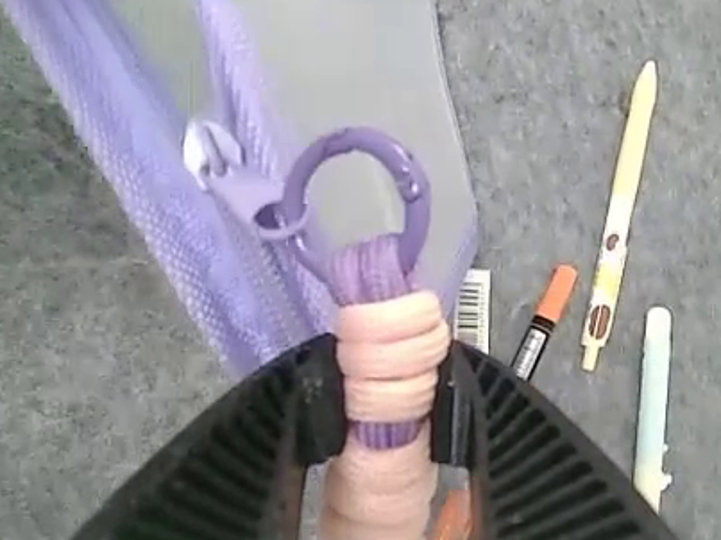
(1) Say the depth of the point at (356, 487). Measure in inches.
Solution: 4.9in
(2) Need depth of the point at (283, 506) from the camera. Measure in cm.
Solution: 10.1cm
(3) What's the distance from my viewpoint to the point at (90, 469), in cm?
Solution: 29.3cm
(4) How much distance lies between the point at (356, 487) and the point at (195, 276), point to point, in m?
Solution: 0.052m
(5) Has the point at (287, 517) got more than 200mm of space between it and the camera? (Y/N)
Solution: N
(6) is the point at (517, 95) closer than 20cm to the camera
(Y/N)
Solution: N
